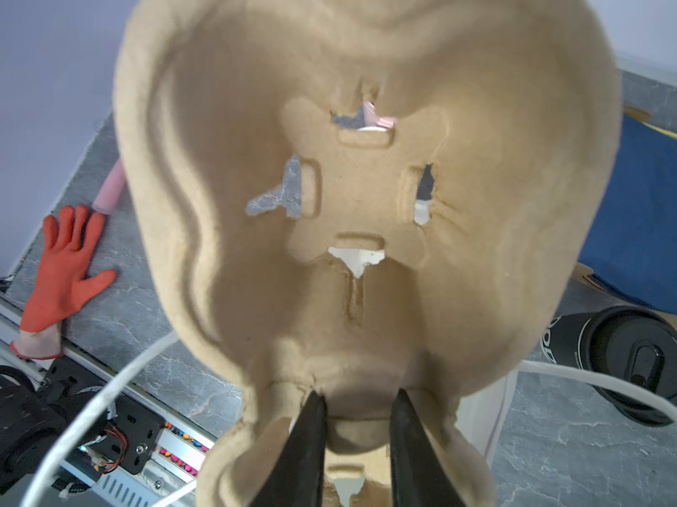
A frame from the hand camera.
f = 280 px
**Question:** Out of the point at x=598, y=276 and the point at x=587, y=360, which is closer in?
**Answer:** point at x=587, y=360

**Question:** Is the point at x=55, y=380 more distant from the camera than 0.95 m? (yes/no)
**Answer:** no

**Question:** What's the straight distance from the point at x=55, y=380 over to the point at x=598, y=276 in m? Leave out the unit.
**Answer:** 0.754

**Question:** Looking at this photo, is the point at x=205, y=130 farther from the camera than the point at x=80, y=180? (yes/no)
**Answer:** no

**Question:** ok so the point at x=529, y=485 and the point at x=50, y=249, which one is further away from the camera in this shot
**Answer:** point at x=50, y=249

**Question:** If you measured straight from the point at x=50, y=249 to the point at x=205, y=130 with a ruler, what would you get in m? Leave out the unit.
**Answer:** 0.587

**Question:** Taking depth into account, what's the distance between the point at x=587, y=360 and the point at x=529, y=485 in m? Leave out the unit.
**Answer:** 0.192

